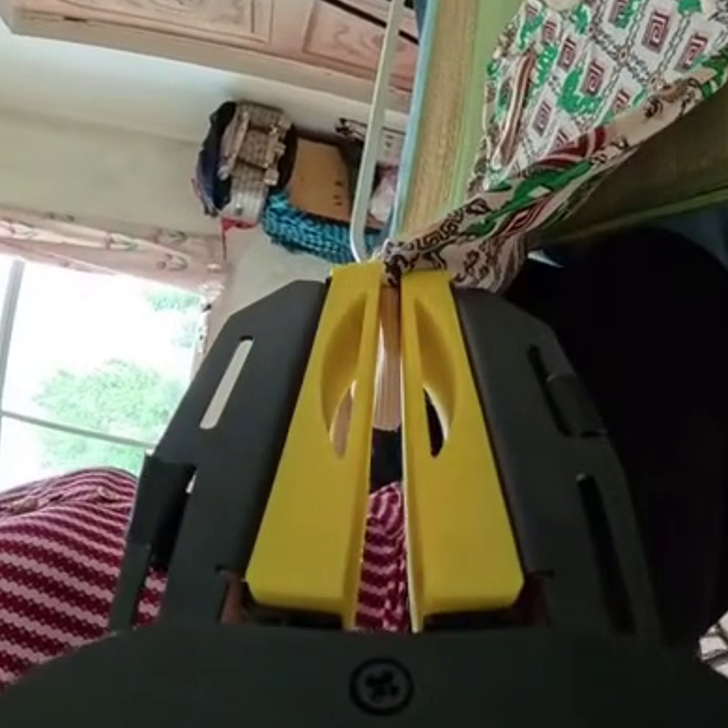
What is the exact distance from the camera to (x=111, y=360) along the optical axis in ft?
12.299

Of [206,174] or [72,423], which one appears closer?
[206,174]

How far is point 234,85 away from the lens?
102.77 inches

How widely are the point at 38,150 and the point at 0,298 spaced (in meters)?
1.195

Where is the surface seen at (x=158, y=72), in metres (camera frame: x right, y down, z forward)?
(-1.182, -1.589, 2.546)

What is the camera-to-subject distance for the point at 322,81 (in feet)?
8.322

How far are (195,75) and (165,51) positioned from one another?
0.796ft

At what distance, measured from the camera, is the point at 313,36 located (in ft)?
7.161

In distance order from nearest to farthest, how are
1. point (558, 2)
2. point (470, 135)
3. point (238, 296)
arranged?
point (558, 2)
point (470, 135)
point (238, 296)

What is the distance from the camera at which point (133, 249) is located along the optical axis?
342.0cm

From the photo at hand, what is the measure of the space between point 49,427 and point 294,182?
106.66 inches

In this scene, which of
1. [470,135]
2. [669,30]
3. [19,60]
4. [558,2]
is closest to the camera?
[669,30]

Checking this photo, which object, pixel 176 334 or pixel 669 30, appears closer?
pixel 669 30

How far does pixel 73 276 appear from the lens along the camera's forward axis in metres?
3.639

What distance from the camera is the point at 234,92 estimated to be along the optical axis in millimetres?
2705

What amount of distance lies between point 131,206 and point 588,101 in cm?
355.4

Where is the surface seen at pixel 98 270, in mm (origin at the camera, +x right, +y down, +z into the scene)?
(-1844, -597, 3372)

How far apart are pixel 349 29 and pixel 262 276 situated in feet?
6.406

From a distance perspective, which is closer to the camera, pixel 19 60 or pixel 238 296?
pixel 19 60

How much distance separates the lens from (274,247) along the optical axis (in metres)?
3.702

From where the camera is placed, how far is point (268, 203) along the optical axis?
117.87 inches

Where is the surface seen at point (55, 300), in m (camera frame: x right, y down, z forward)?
(-2.359, -0.418, 3.650)

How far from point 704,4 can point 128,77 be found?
314.2cm
